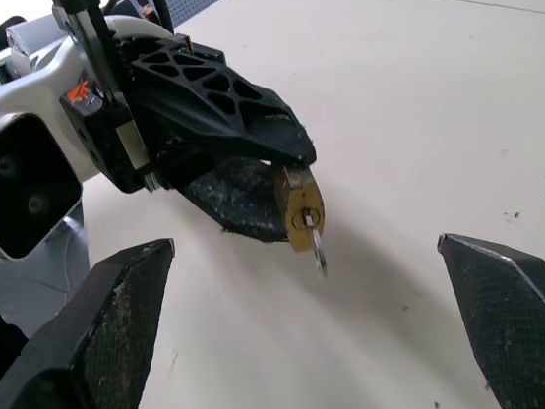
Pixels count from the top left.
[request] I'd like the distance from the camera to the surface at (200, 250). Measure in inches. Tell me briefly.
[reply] Depth: 10.8 inches.
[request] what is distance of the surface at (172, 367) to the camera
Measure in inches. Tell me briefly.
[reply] I'd say 8.6 inches.
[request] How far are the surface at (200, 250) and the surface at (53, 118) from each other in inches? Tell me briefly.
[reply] Around 5.8 inches, point to point.
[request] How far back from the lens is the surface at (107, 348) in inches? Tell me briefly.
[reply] That's 2.5 inches.
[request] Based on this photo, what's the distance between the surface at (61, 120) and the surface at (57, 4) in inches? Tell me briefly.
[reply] Close to 1.8 inches.
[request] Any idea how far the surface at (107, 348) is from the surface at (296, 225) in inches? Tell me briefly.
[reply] About 2.6 inches apart.
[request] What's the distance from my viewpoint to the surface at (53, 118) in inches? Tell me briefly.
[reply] Maybe 5.8 inches.
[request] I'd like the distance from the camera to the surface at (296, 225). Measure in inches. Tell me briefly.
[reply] Depth: 4.5 inches.
